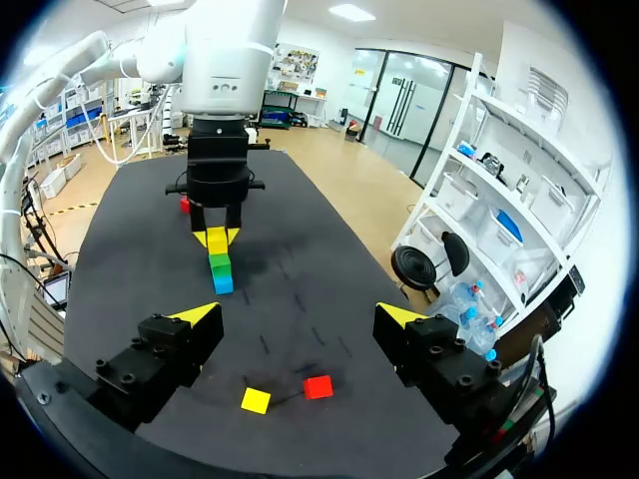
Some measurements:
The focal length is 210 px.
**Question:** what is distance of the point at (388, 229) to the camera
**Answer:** 1938 mm

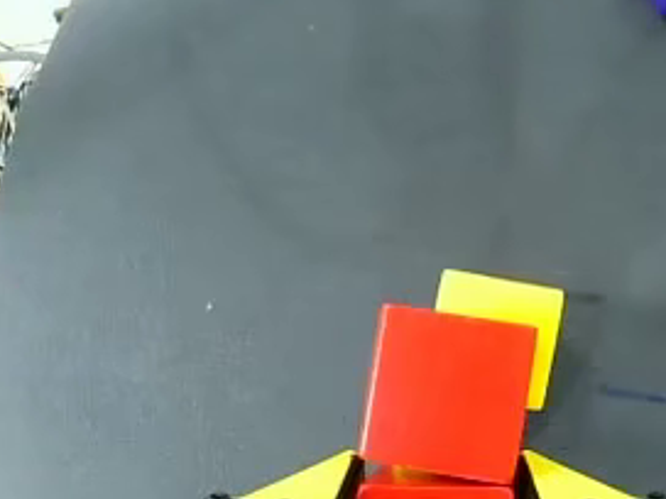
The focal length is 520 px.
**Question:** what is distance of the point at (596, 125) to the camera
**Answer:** 202 mm

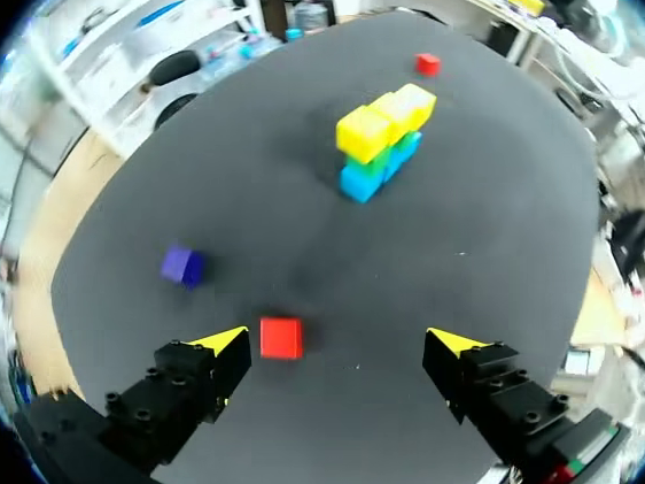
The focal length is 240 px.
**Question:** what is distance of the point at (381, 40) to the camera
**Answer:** 360 mm

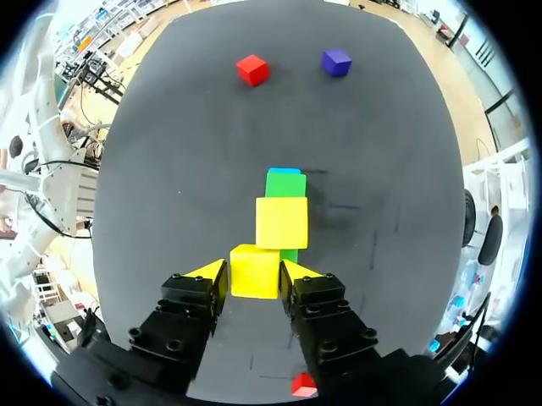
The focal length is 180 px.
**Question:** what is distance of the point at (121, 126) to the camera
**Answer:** 247 mm

